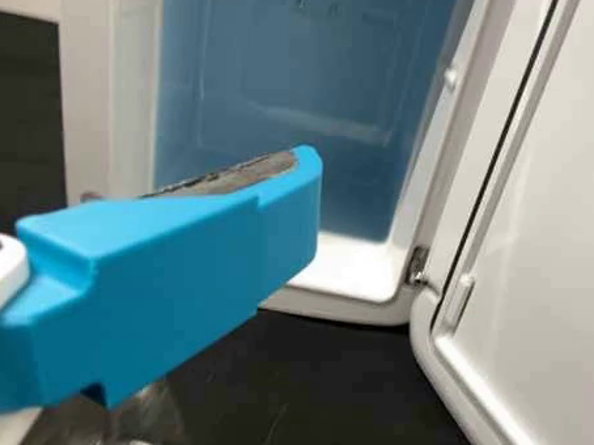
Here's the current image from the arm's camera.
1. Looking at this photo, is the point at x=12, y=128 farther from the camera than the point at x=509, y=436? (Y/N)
Y
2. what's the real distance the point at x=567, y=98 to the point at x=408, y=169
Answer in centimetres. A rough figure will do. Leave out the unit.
18
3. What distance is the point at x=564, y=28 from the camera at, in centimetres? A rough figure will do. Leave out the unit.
28
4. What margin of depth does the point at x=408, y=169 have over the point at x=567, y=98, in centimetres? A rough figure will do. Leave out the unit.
17
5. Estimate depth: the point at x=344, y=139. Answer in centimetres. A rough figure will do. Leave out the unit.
58
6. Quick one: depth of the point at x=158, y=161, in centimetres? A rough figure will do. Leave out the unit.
48
